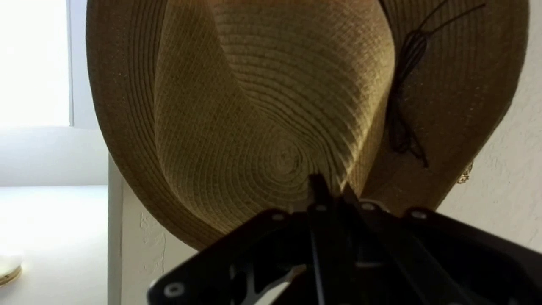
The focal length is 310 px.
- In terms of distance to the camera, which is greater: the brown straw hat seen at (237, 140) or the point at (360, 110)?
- The brown straw hat seen at (237, 140)
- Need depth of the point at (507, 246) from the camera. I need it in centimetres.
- Roughly 10.1 centimetres
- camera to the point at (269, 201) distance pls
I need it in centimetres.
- Roughly 18.3 centimetres
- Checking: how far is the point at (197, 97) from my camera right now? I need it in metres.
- Roughly 0.191 metres
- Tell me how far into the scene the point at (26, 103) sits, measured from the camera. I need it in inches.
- Roughly 48.3 inches
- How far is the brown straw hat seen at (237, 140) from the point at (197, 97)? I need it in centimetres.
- Roughly 3.7 centimetres
